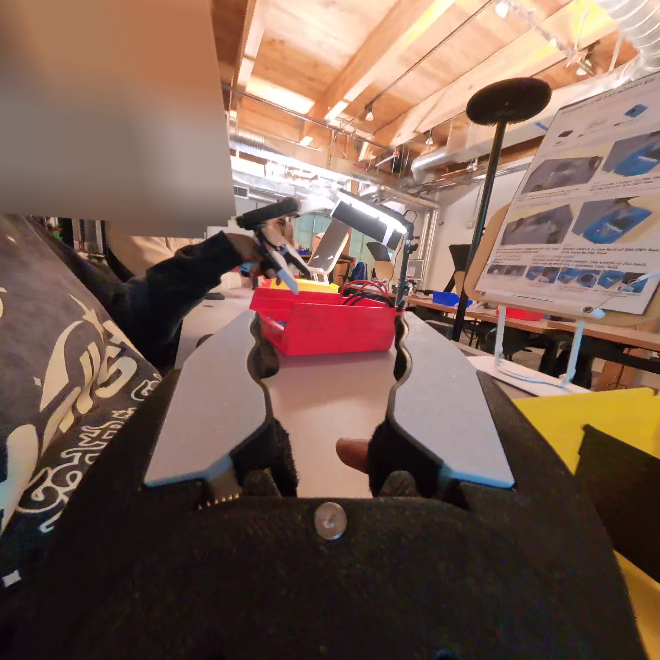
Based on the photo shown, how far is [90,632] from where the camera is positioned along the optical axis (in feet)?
0.125

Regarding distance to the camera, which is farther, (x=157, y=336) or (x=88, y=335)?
(x=157, y=336)

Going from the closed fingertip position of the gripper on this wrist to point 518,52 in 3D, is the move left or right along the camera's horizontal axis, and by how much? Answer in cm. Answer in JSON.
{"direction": "right", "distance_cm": 192.7}

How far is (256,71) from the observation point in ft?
12.660

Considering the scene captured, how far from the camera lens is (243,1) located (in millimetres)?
2859

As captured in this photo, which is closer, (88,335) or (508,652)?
(508,652)

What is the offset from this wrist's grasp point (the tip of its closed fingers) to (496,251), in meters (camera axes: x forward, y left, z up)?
(0.488, -0.381, 0.170)

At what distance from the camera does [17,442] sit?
15.8 centimetres

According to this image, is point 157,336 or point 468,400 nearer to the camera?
point 468,400

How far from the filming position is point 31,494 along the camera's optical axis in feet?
0.560

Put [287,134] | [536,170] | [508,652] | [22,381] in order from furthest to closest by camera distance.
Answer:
[287,134]
[536,170]
[22,381]
[508,652]

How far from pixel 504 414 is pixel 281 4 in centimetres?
438.4

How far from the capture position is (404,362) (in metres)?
0.095

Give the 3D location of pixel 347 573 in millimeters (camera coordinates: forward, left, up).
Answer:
(44, -3, -38)

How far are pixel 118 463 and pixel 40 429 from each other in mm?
178

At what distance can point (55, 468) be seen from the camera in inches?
7.37

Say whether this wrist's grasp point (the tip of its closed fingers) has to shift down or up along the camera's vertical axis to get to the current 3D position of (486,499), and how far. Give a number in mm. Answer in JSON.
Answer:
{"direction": "down", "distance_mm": 43}

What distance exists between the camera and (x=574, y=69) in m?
2.876

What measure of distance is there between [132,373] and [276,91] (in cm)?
548.1

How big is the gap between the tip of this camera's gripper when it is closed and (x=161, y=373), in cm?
40.5

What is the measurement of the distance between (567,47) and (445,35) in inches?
48.66

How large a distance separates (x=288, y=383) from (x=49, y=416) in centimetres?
25.2

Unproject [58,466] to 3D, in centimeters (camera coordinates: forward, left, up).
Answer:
(18.9, 18.5, -9.3)

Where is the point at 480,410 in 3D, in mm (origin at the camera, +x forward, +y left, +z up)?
(77, -42, -22)

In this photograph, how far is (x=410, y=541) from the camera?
0.156 ft

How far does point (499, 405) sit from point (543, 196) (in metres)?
0.705

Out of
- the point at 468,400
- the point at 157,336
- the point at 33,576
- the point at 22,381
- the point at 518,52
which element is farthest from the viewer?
the point at 518,52
